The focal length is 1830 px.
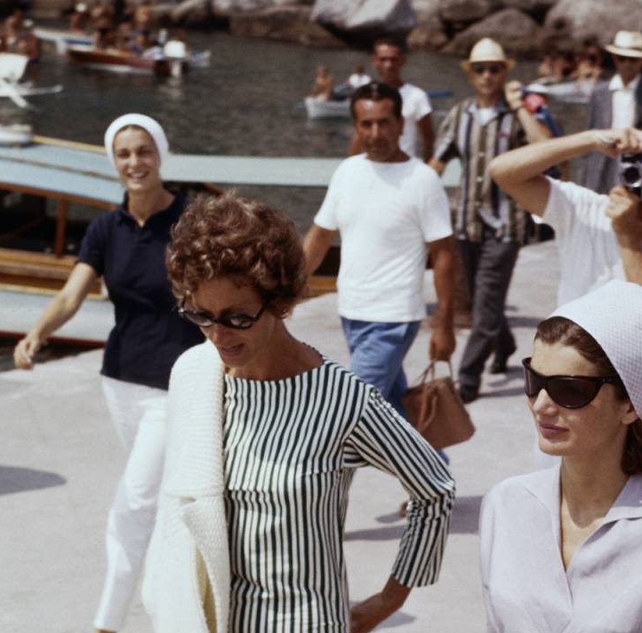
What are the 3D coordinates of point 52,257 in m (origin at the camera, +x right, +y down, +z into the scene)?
(-2.21, -0.49, 15.26)

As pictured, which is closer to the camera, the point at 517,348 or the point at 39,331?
the point at 39,331

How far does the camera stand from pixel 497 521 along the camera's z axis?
3195 millimetres

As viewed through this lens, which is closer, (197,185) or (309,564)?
(309,564)

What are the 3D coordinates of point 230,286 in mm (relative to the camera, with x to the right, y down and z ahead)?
(-176, -58, 3602)

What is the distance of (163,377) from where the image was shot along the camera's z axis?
5.81m

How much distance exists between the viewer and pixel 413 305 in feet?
23.3

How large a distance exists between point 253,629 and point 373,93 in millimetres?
3663

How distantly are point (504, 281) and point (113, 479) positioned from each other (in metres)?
2.69

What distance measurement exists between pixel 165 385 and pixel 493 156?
4317 mm

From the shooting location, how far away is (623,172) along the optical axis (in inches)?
199

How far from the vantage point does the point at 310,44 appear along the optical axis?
4882 centimetres

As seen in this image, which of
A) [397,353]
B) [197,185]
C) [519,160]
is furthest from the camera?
[197,185]

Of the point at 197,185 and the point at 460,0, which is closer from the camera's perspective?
the point at 197,185

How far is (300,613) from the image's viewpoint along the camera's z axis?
3.60 meters

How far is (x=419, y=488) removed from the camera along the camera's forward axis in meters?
3.84

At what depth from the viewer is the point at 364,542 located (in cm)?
748

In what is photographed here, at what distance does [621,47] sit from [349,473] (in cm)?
653

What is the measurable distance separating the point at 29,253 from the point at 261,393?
12.0 metres

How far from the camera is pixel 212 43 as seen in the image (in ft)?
159

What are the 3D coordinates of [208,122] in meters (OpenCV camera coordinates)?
(-2.07, -3.59, 34.05)

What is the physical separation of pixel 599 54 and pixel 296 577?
36287 mm

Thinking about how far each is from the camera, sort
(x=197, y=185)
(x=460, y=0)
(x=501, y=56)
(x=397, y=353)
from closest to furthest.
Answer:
(x=397, y=353), (x=501, y=56), (x=197, y=185), (x=460, y=0)
